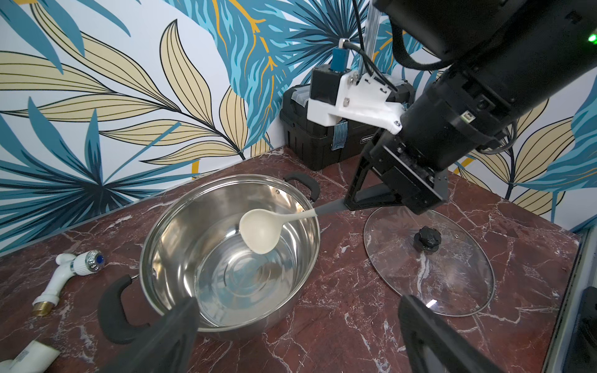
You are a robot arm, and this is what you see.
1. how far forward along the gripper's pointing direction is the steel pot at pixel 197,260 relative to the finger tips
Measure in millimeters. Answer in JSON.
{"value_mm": 233}
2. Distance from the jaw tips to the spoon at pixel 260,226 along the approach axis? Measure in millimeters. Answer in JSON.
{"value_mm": 242}
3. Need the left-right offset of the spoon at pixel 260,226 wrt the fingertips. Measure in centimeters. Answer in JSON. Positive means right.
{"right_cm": -6.8}
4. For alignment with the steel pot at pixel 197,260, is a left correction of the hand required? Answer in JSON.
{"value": true}
